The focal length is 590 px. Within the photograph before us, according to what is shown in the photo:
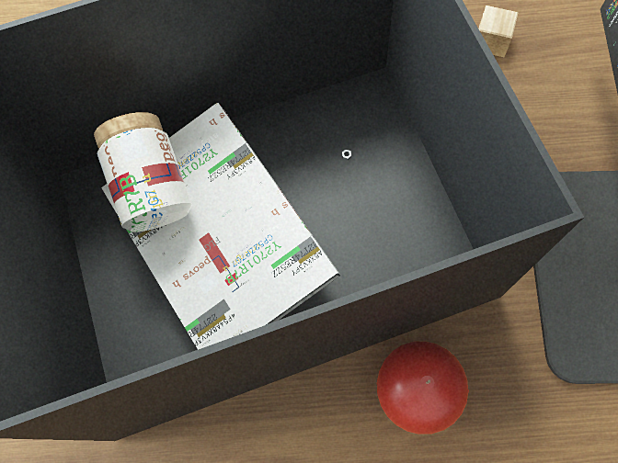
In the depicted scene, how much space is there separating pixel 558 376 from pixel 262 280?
29.4cm

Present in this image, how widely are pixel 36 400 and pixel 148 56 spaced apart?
30.7cm

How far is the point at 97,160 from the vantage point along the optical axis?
65.9 cm

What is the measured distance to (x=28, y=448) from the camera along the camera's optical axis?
56.3cm

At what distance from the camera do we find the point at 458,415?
0.502 m

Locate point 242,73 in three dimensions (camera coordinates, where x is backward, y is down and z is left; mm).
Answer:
(-607, -162, 69)

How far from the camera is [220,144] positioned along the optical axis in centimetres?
58.3

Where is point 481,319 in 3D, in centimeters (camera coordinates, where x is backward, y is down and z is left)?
(-58.0, 8.7, -17.1)

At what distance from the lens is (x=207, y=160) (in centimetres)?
58.3

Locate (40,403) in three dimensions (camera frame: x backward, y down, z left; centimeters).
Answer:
(-43.2, 12.5, 19.5)

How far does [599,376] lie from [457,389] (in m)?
0.155

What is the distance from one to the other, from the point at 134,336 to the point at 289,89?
0.313 meters

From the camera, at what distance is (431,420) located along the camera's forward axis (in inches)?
19.30

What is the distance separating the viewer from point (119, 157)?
518 mm

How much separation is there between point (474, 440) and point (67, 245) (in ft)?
1.451

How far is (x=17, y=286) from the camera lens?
461 millimetres

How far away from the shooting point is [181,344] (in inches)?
23.08
